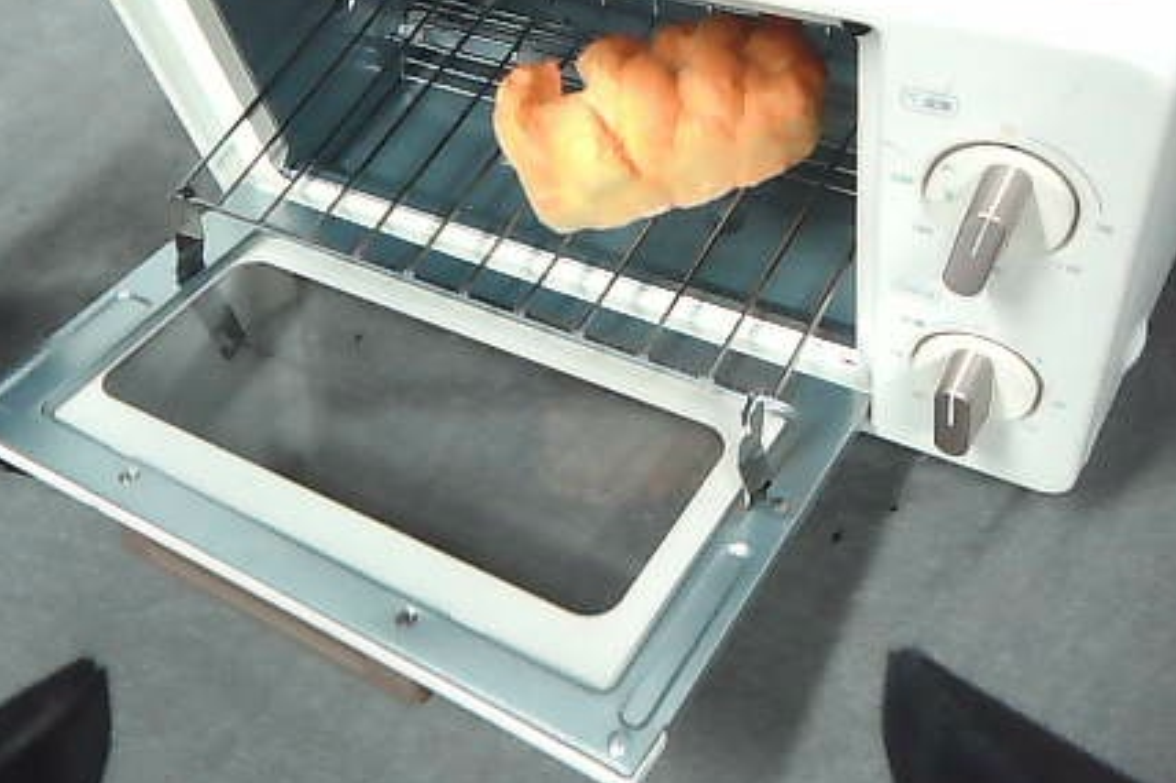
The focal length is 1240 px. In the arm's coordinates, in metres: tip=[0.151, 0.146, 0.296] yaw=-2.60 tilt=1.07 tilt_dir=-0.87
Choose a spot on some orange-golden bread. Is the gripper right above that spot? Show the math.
Orange-golden bread: pixel (666, 116)
Going straight down, the gripper lands: below the picture
Error right in the picture ≈ 0.015 m
Error up in the picture ≈ 0.257 m
Picture right, in the arm's axes = (cos(yaw), sin(yaw)) = (cos(-2.60), sin(-2.60)) = (-0.857, -0.516)
Picture up, in the arm's axes = (-sin(yaw), cos(yaw)) = (0.516, -0.857)
Move = error right × picture right + error up × picture up = 0.015 × (-0.857, -0.516) + 0.257 × (0.516, -0.857) = (0.120, -0.228) m
New position = tip + move = (0.151, 0.146) + (0.120, -0.228) = (0.271, -0.082) m
Distance to move = √(0.120² + (-0.228)²) = 0.258 m
Lined up (within 0.02 m)? 0.258 ≥ 0.02, so no
